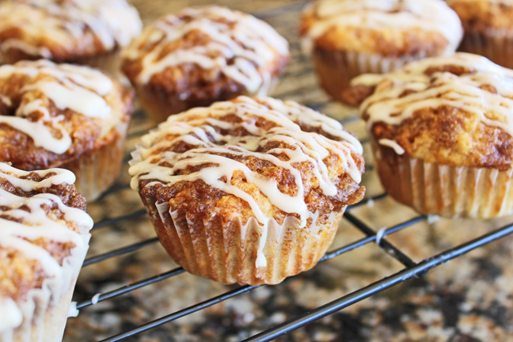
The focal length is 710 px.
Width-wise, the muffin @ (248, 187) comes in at 7.4cm.
